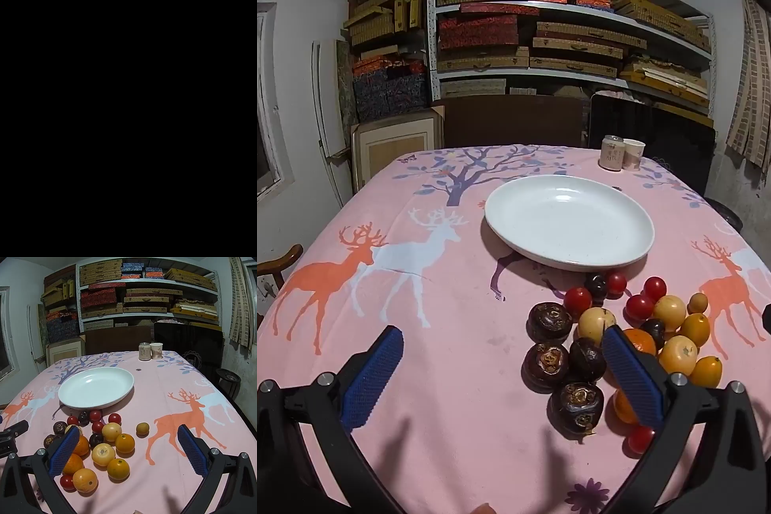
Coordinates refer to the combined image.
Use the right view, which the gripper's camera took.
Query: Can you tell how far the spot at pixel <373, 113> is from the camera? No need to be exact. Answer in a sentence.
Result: The spot at pixel <373, 113> has a depth from the camera of 1250 millimeters.
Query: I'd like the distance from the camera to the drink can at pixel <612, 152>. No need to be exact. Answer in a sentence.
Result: From where the picture was taken, the drink can at pixel <612, 152> is about 569 millimeters away.
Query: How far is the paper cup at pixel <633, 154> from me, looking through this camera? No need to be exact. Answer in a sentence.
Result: The estimated depth of the paper cup at pixel <633, 154> from the camera is 578 millimeters.
